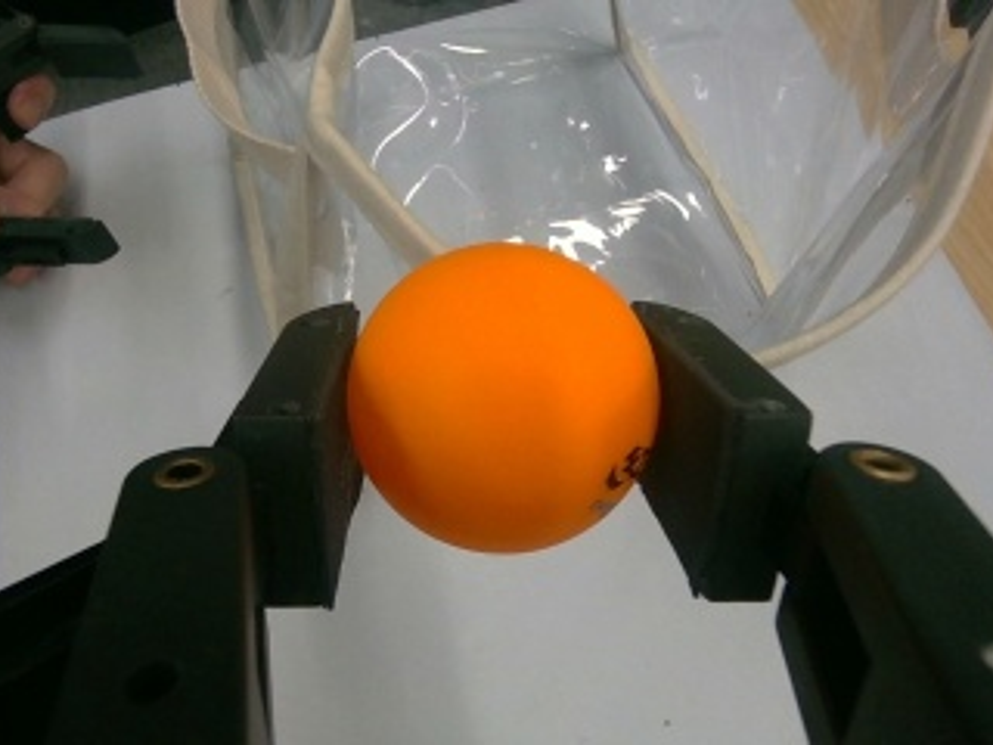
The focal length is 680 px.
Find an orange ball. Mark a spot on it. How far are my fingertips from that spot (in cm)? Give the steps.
Where the fingertips would meet: at (499, 411), depth ≈ 11.2 cm
Orange ball: at (504, 367), depth ≈ 8.4 cm
Forward = object depth - fingertip depth = 8.4 - 11.2 = -2.8 cm
Right of the fingertips ≈ -0.2 cm
Down from the fingertips ≈ -0.7 cm
Distance = √(forward² + right² + down²) = √((-2.8)² + (-0.2)² + (-0.7)²) = 2.9 cm
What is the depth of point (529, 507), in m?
0.086
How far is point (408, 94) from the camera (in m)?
0.396
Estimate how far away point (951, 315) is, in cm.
32.8
